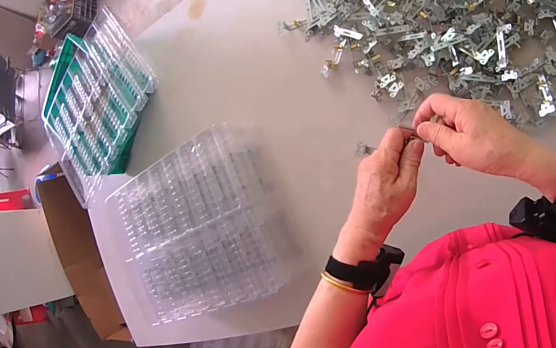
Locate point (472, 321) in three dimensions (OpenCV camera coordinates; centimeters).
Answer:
(12.8, 10.8, 20.7)

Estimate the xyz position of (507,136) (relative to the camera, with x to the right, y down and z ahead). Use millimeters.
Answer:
(220, -32, 291)

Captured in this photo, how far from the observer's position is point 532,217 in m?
0.304

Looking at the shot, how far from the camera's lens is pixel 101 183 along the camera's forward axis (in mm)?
861

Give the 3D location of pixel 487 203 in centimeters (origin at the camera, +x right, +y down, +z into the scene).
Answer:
(39.5, 6.5, 59.5)

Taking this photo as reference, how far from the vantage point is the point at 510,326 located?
18.3cm

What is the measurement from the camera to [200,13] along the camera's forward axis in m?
0.882

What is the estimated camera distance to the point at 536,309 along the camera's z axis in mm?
176

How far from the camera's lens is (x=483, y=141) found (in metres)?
0.303

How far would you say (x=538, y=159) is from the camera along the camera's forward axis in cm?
26.7

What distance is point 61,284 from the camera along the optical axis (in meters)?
1.737

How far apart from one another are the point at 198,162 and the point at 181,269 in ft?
0.819

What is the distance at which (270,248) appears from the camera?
67.9cm
